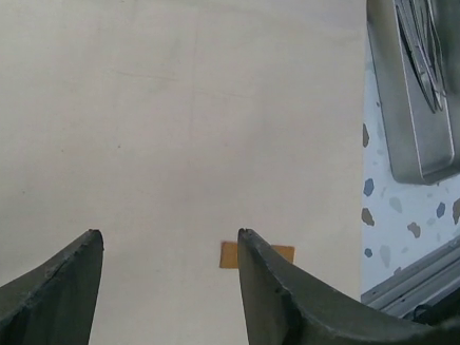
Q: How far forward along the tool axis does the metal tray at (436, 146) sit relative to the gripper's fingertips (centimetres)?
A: 19.4
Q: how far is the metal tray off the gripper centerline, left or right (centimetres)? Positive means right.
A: +24.2
